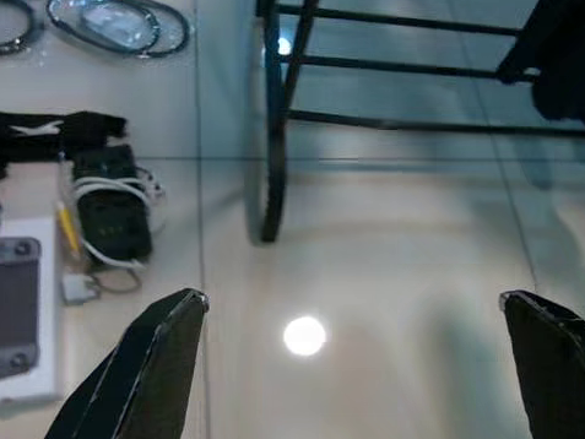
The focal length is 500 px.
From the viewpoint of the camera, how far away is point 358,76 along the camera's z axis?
922 millimetres

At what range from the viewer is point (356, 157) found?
851 mm

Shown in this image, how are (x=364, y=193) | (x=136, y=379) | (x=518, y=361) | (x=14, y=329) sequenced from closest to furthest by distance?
(x=136, y=379) < (x=518, y=361) < (x=14, y=329) < (x=364, y=193)

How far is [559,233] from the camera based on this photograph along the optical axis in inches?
33.45

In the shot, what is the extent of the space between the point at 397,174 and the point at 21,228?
0.575m

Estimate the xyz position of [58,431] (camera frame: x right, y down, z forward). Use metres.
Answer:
(-0.032, 0.029, 0.069)

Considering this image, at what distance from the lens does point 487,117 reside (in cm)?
93.3

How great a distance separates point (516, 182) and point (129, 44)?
72.5cm

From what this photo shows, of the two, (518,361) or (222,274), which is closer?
(518,361)

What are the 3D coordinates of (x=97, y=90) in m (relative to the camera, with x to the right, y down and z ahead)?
(-0.317, -0.211, 0.836)

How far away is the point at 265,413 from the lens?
666mm

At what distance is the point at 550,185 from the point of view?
0.891 meters

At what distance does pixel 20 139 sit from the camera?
2.428 ft

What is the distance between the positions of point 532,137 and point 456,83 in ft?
0.589

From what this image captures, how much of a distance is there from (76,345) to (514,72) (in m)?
0.737

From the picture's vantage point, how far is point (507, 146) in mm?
914

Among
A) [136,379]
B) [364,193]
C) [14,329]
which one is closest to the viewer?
[136,379]

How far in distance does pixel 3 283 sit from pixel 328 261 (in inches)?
17.30

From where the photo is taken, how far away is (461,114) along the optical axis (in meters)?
0.924

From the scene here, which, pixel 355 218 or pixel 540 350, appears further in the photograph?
pixel 355 218

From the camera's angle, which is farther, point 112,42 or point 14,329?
point 112,42

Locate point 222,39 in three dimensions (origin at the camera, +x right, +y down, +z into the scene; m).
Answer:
(-0.126, -0.325, 0.920)

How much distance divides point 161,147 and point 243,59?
23.3 centimetres
